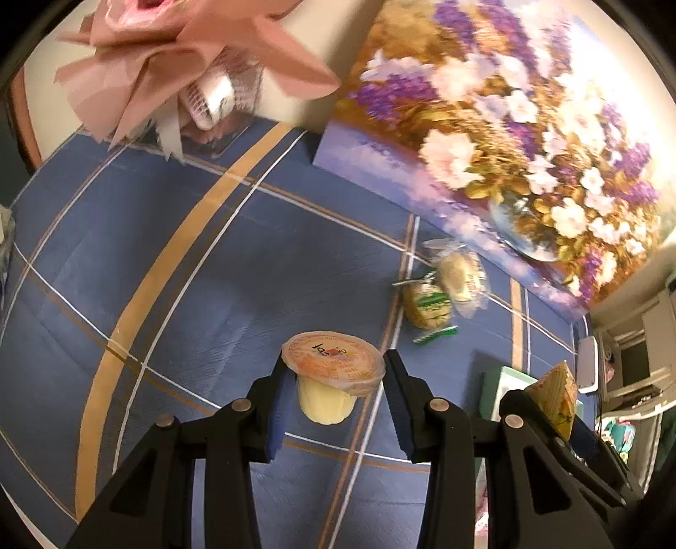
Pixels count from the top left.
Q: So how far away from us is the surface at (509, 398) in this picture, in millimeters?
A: 110 mm from the camera.
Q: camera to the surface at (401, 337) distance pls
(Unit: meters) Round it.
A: Roughly 0.25 m from the viewpoint.
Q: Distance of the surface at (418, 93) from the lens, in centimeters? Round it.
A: Close to 22 cm.
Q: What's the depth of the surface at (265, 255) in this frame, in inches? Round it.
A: Its depth is about 10 in.
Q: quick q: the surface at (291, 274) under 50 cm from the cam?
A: yes
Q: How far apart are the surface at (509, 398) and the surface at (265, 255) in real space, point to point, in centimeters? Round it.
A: I'd say 23 cm.
